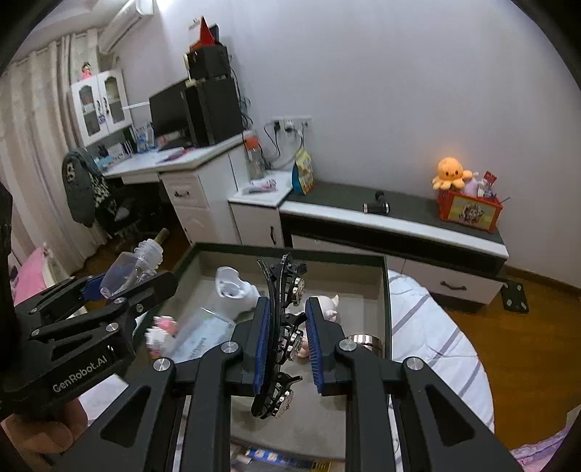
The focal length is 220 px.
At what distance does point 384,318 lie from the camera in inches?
8.44

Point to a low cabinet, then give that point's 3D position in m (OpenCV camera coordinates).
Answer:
(399,225), at (0.494, -0.101, 0.881)

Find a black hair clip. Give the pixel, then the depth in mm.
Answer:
(278, 338), 103 mm

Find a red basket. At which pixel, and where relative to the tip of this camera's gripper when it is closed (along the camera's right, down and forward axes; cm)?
[468,211], offset (85.4, -21.4, 64.9)

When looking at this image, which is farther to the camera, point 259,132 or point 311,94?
point 259,132

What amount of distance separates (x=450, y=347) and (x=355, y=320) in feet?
0.435

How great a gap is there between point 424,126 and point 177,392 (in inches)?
48.52

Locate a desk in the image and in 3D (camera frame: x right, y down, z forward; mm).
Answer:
(189,160), at (-446, -409, 908)

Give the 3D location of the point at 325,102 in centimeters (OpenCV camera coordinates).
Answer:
(20.3, -76.1, 97.0)

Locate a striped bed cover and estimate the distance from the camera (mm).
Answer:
[436, 327], 225 mm

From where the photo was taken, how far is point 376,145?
1007 millimetres

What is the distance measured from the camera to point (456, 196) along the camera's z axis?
2.550 feet

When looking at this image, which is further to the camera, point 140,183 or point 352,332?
point 140,183

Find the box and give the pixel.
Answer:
[291,251]

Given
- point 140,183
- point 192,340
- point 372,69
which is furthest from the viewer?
point 140,183

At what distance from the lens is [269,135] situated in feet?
3.993

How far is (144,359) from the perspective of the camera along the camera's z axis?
0.214 meters

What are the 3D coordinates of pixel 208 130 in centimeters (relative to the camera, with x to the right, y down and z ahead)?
(-40.1, -60.9, 99.1)

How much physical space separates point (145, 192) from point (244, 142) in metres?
0.991

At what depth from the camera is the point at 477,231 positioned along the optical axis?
2.555ft

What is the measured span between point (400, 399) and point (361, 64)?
1215 mm

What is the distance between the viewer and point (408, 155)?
0.959m

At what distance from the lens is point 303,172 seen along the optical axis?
3.697 feet
